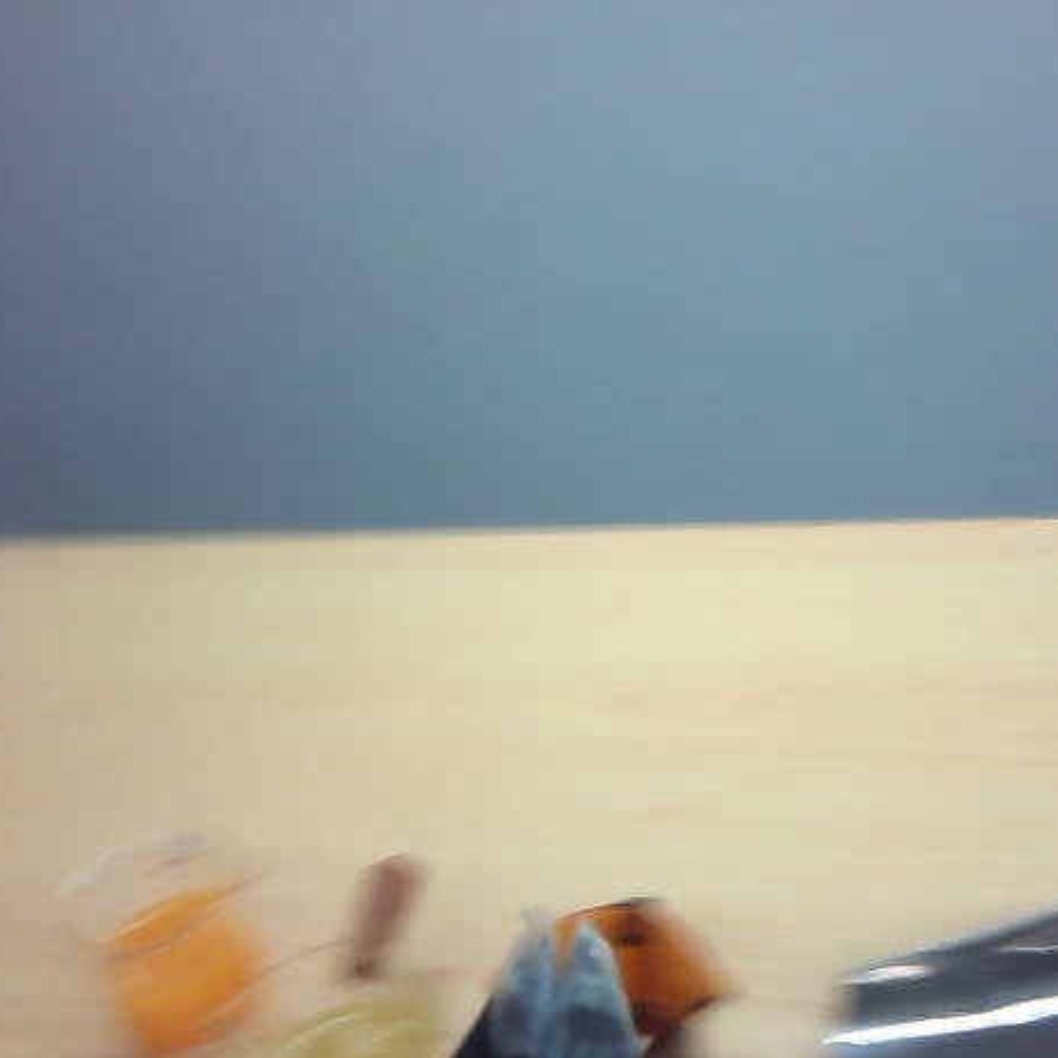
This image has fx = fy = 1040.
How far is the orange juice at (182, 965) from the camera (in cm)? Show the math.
Physical span ≈ 5.4 cm
Endpoints: (147, 907), (222, 1031)
Span in pixels = √((222 − 147)² + (1031 − 907)²) = 145 px
Distance from the camera = focal length × physical span ÷ span in pixels = 1040 × 5.4 ÷ 145 = 38.7 cm
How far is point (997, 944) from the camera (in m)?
0.357
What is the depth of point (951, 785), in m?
0.473
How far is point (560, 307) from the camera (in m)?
1.598
